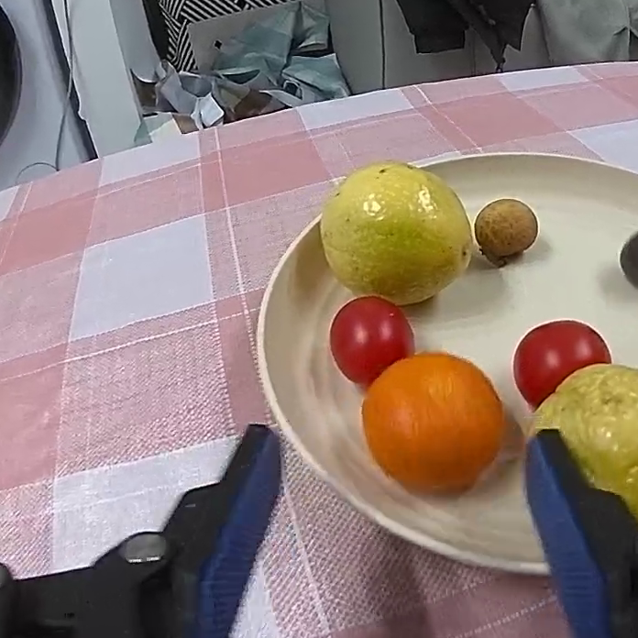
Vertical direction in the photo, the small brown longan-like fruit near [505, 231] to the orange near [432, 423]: down.
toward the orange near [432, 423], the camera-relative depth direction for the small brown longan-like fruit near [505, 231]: closer
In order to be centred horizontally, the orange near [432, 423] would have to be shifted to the left.
